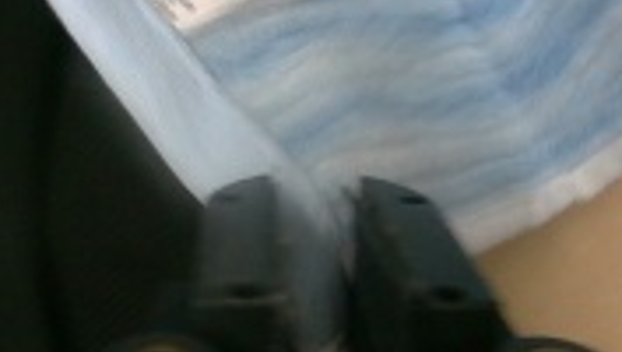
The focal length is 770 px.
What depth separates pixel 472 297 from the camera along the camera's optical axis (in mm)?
78

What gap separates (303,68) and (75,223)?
0.072m

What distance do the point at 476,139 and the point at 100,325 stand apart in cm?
9.8

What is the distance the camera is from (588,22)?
16.8 centimetres

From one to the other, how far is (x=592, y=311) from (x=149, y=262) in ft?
0.331

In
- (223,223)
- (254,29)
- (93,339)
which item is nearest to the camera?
(223,223)

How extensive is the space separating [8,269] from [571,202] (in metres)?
0.135

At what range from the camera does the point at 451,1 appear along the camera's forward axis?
0.574 ft

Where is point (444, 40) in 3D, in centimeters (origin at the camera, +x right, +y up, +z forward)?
(2.8, 2.9, 17.1)

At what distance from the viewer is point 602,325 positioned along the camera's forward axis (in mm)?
171

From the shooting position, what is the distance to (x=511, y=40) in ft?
0.564

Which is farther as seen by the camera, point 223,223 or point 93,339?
point 93,339

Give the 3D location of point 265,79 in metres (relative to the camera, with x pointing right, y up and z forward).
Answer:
(-0.010, 0.019, 0.156)

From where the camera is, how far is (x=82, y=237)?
18.6 cm

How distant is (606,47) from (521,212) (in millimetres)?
38

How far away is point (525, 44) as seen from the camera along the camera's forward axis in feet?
0.562

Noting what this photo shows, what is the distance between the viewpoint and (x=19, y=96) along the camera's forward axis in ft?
0.642

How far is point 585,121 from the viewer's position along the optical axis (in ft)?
0.536

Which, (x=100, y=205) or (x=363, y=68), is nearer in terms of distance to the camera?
(x=363, y=68)

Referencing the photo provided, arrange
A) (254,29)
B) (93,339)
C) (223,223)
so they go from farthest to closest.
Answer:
(93,339) > (254,29) > (223,223)

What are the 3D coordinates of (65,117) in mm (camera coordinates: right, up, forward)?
(-63, 15, 192)

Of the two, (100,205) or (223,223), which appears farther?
(100,205)

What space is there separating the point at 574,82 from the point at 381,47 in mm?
41
